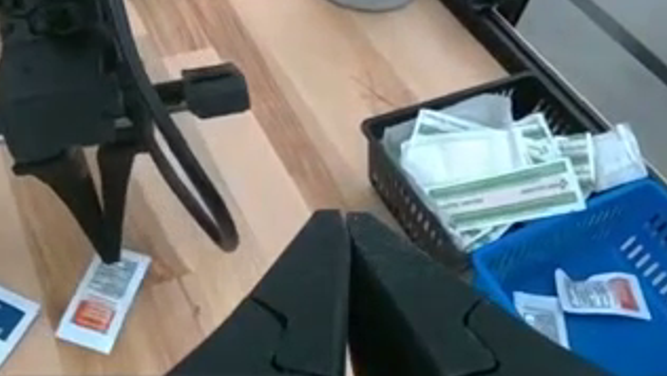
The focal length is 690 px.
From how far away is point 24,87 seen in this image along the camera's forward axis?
287mm

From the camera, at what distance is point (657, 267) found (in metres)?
0.47

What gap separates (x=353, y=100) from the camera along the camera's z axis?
1.758 feet

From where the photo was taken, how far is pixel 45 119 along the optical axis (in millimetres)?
294

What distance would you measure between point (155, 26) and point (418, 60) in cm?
22.2

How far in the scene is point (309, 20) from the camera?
0.59m

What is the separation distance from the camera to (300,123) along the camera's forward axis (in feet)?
1.67

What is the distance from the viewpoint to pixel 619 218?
46.3cm

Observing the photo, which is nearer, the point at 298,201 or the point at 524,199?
the point at 524,199

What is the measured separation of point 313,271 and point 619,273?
43.4 centimetres

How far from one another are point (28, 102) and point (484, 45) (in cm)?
42.4

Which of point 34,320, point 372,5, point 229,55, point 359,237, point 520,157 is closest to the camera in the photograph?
point 359,237

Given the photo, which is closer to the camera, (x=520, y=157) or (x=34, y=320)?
(x=34, y=320)

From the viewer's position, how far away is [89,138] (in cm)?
30.8

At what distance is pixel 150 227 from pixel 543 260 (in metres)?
0.25

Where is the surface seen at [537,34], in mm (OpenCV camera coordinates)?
(620, -472, 2121)

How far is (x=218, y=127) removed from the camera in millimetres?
492

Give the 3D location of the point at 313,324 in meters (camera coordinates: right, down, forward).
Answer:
(-0.002, 0.013, 0.070)

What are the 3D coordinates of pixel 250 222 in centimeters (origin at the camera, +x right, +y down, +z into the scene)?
(-5.5, 2.2, 44.7)

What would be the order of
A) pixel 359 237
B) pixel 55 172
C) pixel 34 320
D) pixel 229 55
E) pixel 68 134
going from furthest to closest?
pixel 229 55, pixel 34 320, pixel 55 172, pixel 68 134, pixel 359 237

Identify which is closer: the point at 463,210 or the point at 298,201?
the point at 463,210

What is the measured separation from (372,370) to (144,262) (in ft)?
1.14

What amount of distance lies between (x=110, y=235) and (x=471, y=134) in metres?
0.23
